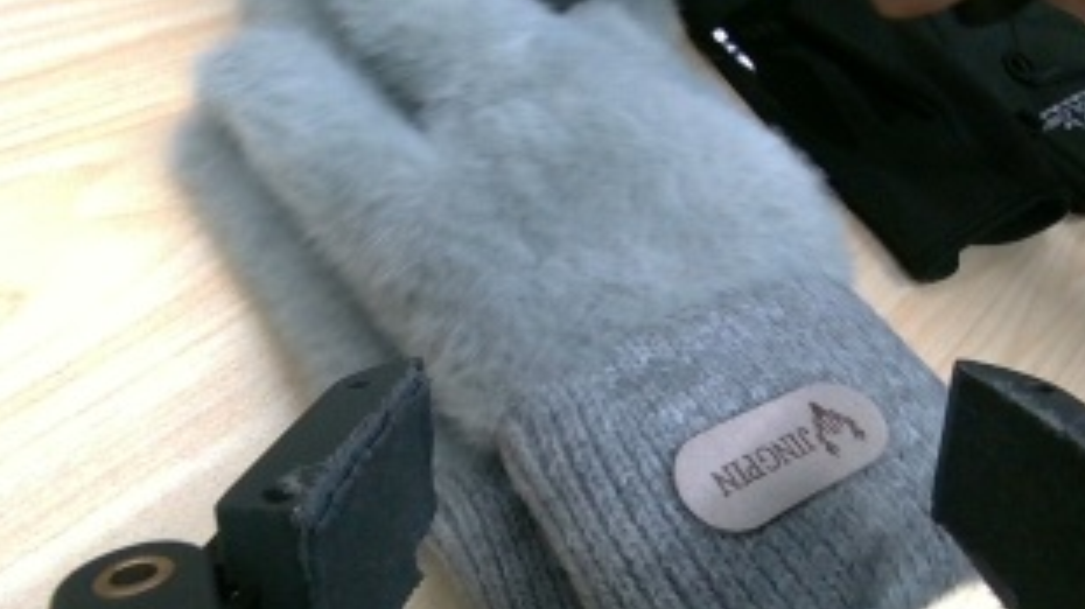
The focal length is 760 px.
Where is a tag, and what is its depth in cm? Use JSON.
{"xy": [792, 446], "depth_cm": 12.8}
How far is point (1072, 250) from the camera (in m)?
0.28
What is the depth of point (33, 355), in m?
0.15
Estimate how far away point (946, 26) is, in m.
0.30
